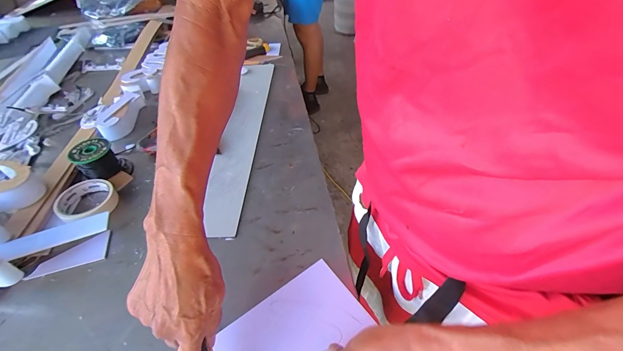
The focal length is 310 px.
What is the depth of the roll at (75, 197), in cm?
53.2
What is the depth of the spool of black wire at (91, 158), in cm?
57.8
